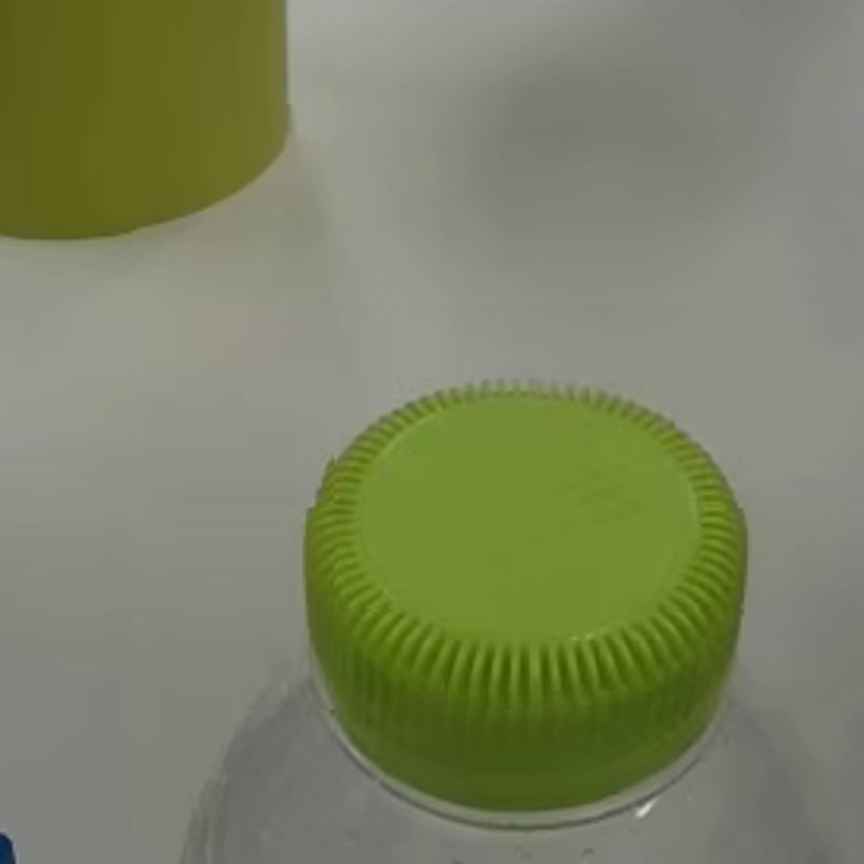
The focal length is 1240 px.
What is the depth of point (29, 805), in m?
0.300
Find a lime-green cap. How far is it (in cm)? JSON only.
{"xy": [461, 594], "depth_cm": 8.0}
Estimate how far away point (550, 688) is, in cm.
7.6
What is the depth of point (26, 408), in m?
0.403
